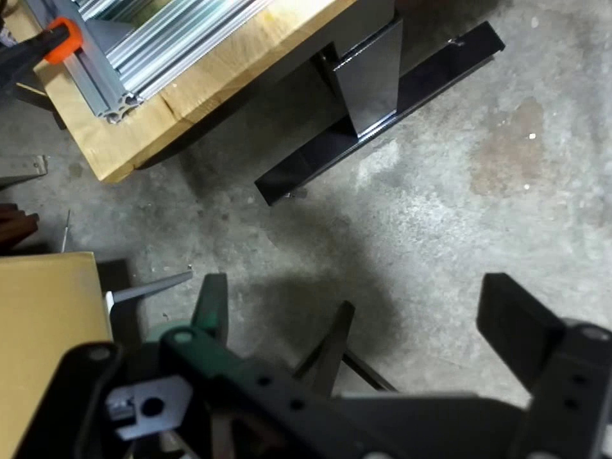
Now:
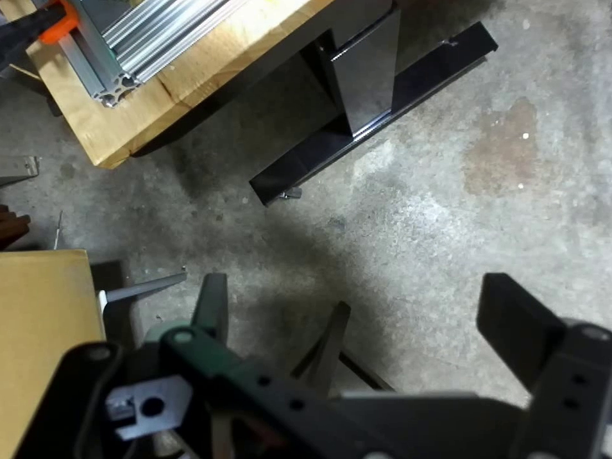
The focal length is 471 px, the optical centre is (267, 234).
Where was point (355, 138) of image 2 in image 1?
[361, 139]
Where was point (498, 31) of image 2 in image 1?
[506, 29]
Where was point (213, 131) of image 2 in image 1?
[219, 131]
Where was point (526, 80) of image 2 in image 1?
[534, 79]
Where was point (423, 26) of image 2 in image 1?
[430, 25]
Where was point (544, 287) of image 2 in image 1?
[549, 288]
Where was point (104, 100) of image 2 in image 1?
[108, 118]
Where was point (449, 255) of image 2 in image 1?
[454, 255]
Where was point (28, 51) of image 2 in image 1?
[35, 69]
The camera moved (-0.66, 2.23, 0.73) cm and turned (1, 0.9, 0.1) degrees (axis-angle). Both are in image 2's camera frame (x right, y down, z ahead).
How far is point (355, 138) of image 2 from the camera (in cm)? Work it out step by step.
Match in image 1: (361, 139)
Lens distortion: small
Corrected for the turn = (361, 139) rotated by (-1, -0.9, -0.1) degrees = (353, 148)
Disparity in y = 148 - 138 = 10 px
Pixels from centre = 148 - 234 = -86 px
Depth = (focal length · move down - pixels from centre · move ahead) / disparity = (471 · 2.23 - (-86) · 0.73) / 10 = (1050.33 - (-62.78)) / 10 = 1113.11 / 10 = 111.3 cm
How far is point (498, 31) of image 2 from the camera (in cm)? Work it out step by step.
Match in image 1: (506, 29)
Lens distortion: small
Corrected for the turn = (506, 29) rotated by (-1, -0.9, -0.1) degrees = (495, 40)
Disparity in y = 40 - 31 = 9 px, too small to triangulate
Estimated depth ≈ 115.9 cm
